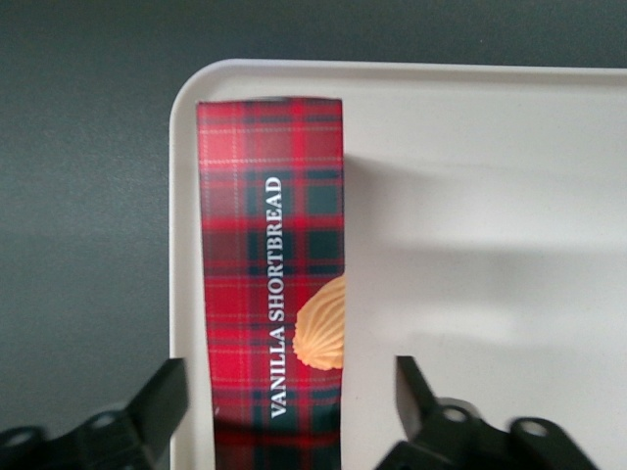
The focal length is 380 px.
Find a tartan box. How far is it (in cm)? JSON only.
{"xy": [270, 154], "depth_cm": 10.7}
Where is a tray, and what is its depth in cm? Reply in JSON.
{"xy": [486, 171], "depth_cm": 20.6}
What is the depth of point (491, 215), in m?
0.207
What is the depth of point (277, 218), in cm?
10.8
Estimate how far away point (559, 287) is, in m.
0.209
